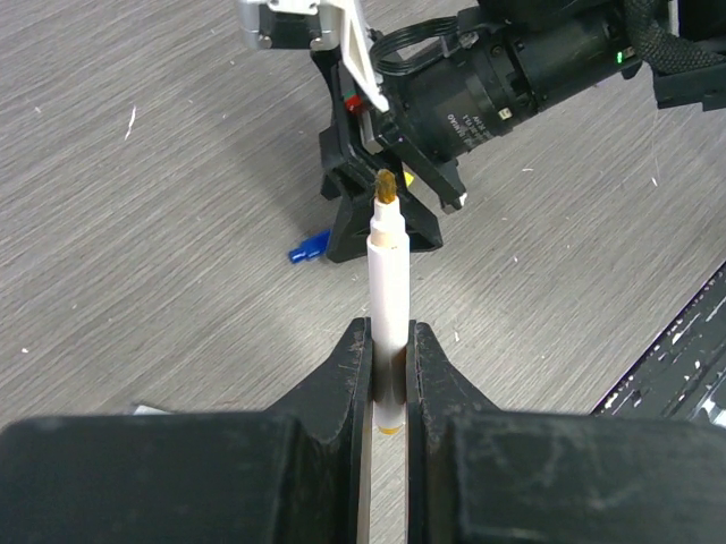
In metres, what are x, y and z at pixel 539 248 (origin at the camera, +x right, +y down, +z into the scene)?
(0.140, -0.018, 0.381)

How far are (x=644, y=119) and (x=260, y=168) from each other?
1.112ft

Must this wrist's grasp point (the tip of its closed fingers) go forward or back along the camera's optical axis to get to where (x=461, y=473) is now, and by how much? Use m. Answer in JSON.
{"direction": "back", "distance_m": 0.112}

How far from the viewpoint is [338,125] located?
22.4cm

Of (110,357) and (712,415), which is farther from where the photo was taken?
(712,415)

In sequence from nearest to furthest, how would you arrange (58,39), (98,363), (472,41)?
(472,41) < (98,363) < (58,39)

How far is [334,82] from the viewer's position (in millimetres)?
237

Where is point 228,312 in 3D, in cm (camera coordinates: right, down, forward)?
(-8.8, 2.7, 33.0)

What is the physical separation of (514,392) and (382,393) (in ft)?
0.868

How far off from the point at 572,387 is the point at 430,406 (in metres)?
0.329

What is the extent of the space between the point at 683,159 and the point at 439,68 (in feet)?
1.050

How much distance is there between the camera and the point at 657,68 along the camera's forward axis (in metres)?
0.190

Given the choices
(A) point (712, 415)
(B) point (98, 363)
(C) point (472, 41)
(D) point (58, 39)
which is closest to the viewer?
(C) point (472, 41)

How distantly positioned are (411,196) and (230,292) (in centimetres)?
14.3

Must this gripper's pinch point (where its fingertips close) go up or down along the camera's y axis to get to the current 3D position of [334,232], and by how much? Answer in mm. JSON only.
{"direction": "up", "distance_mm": 43}

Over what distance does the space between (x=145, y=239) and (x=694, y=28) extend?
0.317 meters

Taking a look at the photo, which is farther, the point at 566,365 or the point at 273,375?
the point at 566,365

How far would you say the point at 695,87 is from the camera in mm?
190

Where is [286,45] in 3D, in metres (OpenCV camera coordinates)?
(-0.030, -0.089, 0.195)

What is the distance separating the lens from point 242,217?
13.49 inches

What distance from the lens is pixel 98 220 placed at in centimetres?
32.5

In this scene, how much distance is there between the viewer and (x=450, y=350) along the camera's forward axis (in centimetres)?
35.3

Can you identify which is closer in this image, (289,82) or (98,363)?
(98,363)

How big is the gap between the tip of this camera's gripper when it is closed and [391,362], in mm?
31

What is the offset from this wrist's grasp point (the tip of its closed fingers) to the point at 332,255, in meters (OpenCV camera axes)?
(-0.025, -0.029, 0.169)

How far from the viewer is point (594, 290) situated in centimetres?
38.4

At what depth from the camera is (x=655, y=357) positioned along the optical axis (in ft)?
1.258
